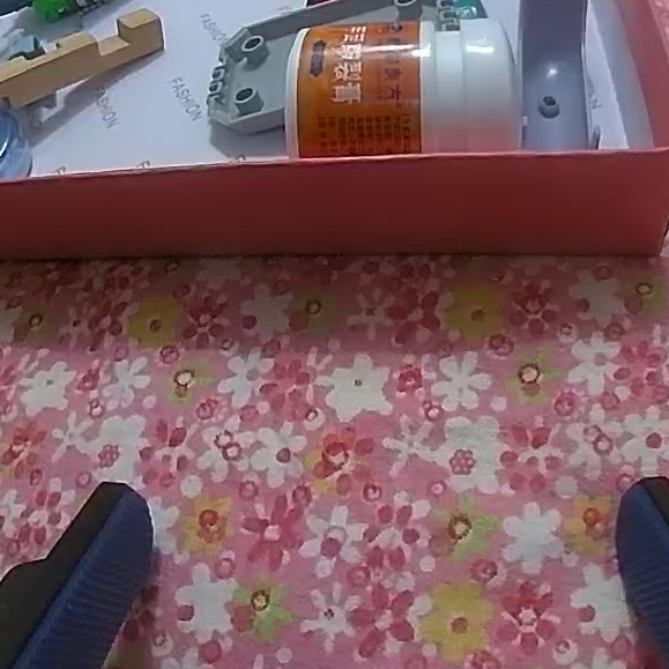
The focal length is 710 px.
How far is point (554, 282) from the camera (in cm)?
14.6
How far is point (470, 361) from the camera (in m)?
0.138
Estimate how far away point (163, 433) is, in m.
0.134
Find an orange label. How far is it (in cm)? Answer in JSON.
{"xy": [357, 73], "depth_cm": 12.8}
